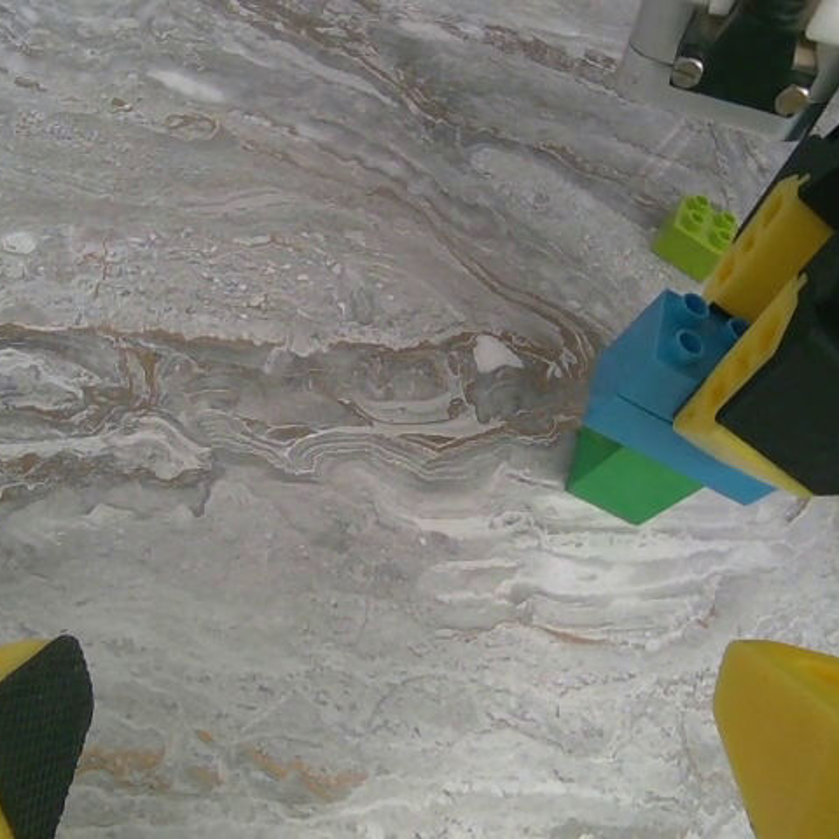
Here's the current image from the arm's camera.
Prompt: Would a 2 inches slot accommodate the blue brick at (661, 359) widthwise? True or false?
Response: True

Prompt: Depth reading at the green brick at (617, 479)?
Response: 9.5 inches or so.

Prompt: Of the two, the blue brick at (661, 359) and the small lime brick at (696, 235), which is closest to the camera?
Response: The closer one is the blue brick.

